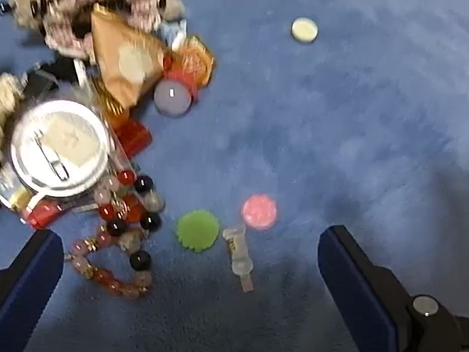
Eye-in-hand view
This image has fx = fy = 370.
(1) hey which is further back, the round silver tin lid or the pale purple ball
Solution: The pale purple ball.
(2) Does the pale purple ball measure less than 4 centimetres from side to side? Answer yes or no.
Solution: Yes.
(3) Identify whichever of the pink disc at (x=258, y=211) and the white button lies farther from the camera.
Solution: The white button.
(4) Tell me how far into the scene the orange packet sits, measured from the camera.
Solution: ~19.4 centimetres.
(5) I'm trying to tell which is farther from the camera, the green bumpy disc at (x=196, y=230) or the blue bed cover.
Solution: The blue bed cover.
